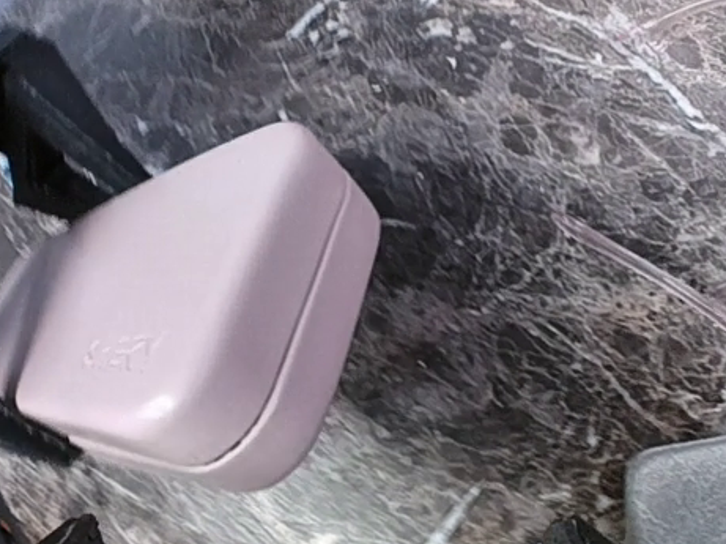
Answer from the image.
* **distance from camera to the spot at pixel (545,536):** 15.5 cm.
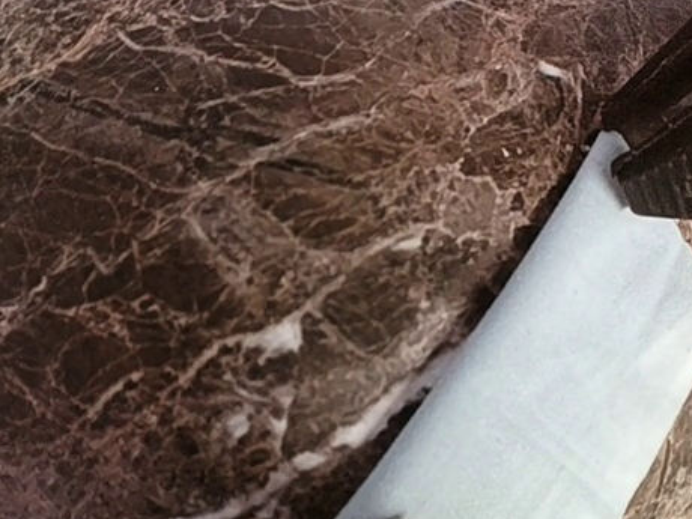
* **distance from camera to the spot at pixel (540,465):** 10.8 cm.
